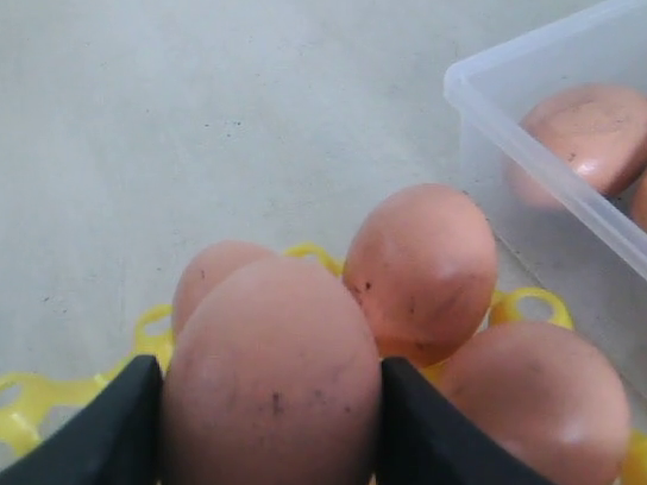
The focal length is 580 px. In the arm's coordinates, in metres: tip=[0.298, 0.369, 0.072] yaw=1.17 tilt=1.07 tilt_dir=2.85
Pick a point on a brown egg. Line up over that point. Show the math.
Brown egg: pixel (270, 432)
Spot straight below the gripper: (271, 397)
Gap right in the picture ≈ 0.005 m
Gap up in the picture ≈ -0.019 m
Picture right, in the arm's axes = (cos(yaw), sin(yaw)) = (cos(1.17), sin(1.17)) = (0.390, 0.921)
Picture up, in the arm's axes = (-sin(yaw), cos(yaw)) = (-0.921, 0.390)
Move = gap right × picture right + gap up × picture up = 0.005 × (0.390, 0.921) + (-0.019) × (-0.921, 0.390) = (0.019, -0.003) m
Target = tip + move = (0.298, 0.369) + (0.019, -0.003) = (0.317, 0.366) m
Length of the move = √(0.019² + (-0.003)²) = 0.019 m
Lined up to begin with (within 0.02 m)? 0.019 < 0.02, so yes
